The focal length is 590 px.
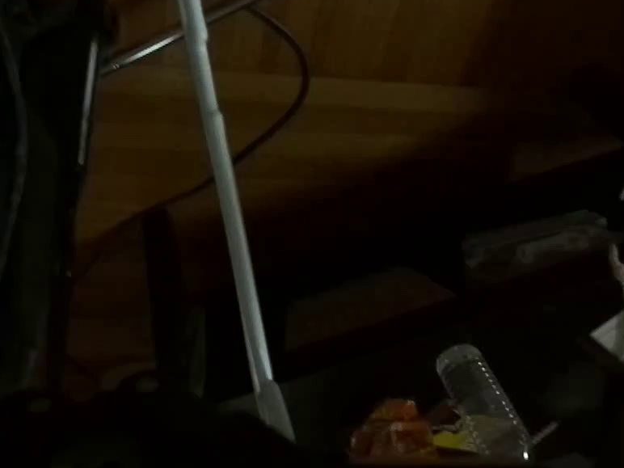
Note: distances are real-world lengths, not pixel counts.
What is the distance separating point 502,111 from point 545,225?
248mm

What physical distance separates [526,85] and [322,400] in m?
0.694

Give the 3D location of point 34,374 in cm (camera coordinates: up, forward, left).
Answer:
(-12.9, 51.6, 25.4)

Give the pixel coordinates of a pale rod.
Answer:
(229, 183)

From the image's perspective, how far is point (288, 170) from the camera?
1.099 m

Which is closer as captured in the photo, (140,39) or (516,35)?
(140,39)

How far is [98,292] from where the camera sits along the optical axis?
3.806 feet

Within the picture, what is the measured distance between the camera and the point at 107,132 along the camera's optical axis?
3.123 feet

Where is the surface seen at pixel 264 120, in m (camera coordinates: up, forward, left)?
(0.193, 1.022, 0.083)

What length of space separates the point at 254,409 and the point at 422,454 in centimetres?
24.1

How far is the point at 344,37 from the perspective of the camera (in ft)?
3.182

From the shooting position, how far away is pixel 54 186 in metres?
0.634

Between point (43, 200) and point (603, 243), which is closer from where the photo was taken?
point (43, 200)

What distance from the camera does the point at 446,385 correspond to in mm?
833

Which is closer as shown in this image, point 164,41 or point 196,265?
point 164,41

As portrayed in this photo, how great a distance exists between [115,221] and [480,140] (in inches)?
27.92

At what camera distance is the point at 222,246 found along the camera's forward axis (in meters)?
1.169

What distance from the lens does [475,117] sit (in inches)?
45.22
